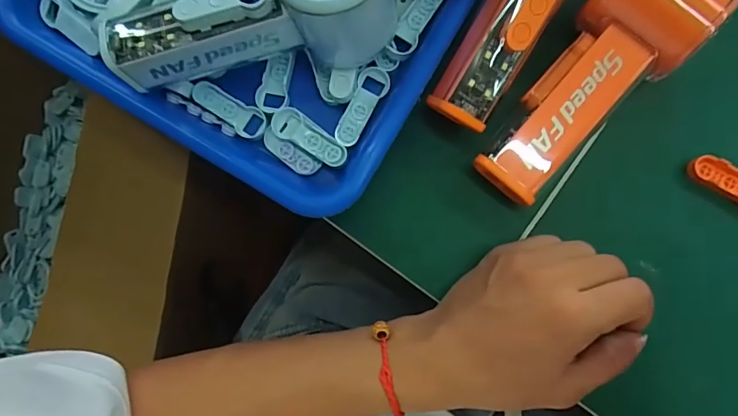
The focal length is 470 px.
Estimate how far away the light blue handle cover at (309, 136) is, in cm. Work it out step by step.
Edges: (272, 115), (347, 158)
Physical span ≈ 5.1 cm
Apparent span = √((347 - 272)² + (158 - 115)²) = 86 px
Distance = focal length × physical span / apparent span = 470 × 5.1 / 86 = 27.9 cm
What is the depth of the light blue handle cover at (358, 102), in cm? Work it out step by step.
Edges: (380, 68), (345, 147)
Physical span ≈ 5.1 cm
Apparent span = √((380 - 345)² + (147 - 68)²) = 86 px
Distance = focal length × physical span / apparent span = 470 × 5.1 / 86 = 27.9 cm
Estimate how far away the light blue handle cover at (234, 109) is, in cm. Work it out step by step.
Edges: (192, 91), (264, 130)
Physical span ≈ 4.9 cm
Apparent span = √((264 - 192)² + (130 - 91)²) = 82 px
Distance = focal length × physical span / apparent span = 470 × 4.9 / 82 = 28.1 cm
